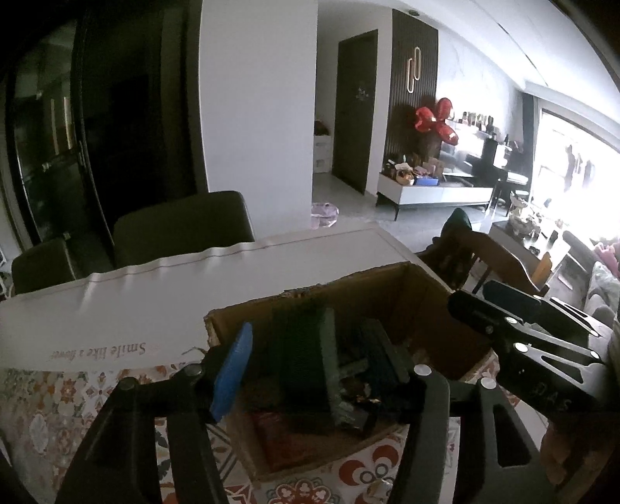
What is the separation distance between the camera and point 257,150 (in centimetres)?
113.3

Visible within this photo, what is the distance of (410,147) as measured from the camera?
2.249m

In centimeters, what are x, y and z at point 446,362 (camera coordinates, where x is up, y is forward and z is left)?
(-11.5, 22.7, -16.3)

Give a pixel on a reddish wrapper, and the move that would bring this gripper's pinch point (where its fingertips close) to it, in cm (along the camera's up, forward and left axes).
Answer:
(279, 438), offset (-16.8, 9.1, 3.2)

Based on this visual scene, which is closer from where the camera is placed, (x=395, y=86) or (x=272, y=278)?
(x=272, y=278)

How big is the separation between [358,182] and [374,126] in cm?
79.6

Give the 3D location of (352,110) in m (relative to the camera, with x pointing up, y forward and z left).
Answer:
(1.956, 2.563, -0.574)

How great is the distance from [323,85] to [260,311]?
3.899 meters

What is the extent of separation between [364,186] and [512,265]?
2.520 meters

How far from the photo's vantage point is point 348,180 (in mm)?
3066

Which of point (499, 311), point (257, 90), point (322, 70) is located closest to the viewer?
point (499, 311)

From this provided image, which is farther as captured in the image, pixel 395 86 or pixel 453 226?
pixel 395 86

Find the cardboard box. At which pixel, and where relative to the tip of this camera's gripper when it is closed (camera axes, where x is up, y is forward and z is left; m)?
[422, 295], offset (-0.002, 0.125, -0.136)

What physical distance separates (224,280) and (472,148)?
3580mm

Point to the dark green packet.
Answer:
(306,372)

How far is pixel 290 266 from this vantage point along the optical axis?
19.41 inches

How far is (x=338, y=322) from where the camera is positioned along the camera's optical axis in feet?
0.892

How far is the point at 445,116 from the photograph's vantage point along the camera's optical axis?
1.989 m

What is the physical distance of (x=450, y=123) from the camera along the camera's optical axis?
211.3 centimetres

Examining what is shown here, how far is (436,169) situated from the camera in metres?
2.210
